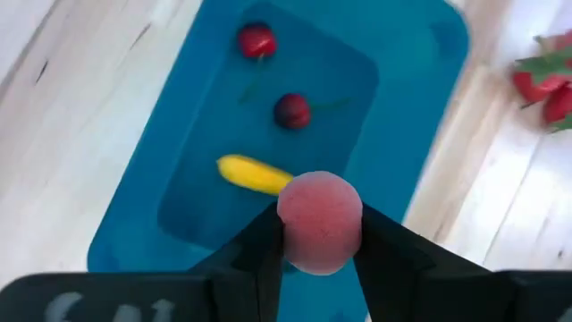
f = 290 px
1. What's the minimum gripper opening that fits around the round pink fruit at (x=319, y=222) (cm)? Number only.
2.4
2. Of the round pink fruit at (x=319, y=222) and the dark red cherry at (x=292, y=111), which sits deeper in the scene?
dark red cherry
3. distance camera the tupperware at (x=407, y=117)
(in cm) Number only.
17.0
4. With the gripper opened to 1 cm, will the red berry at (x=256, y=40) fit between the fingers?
Nope
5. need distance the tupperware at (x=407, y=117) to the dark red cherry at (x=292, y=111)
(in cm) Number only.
6.8
